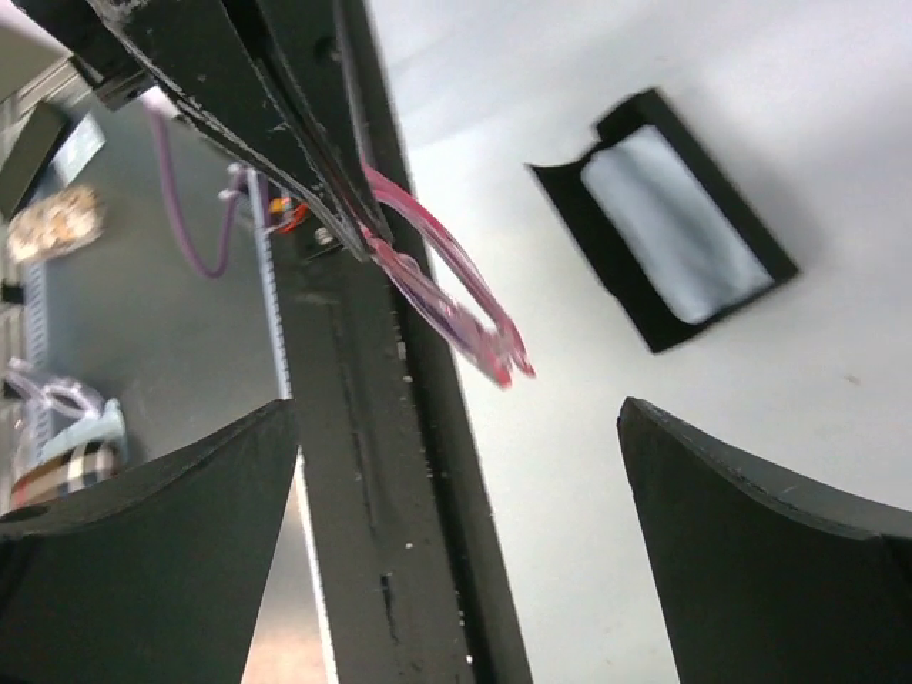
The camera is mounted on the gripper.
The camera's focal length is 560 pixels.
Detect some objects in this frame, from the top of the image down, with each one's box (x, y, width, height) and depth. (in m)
black rectangular pouch: [532, 90, 266, 263]; 0.385 m
black box: [532, 90, 266, 263]; 0.381 m
black rectangular pouch: [0, 101, 71, 121]; 0.711 m
plaid cloth: [10, 442, 110, 68]; 0.541 m

